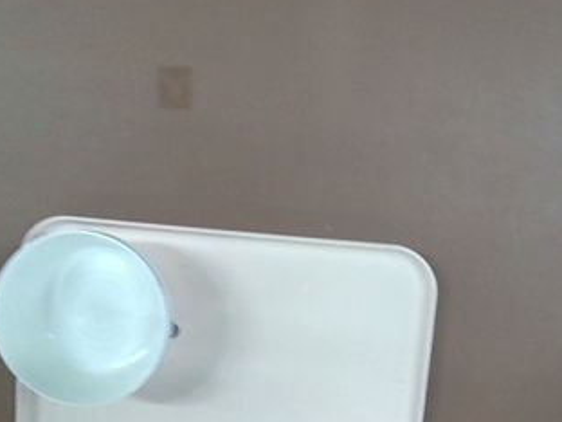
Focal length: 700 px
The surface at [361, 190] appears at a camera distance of 51.4 cm.
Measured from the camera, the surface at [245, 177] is 52.0 cm away.
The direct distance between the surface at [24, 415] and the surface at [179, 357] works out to 12.9 cm.
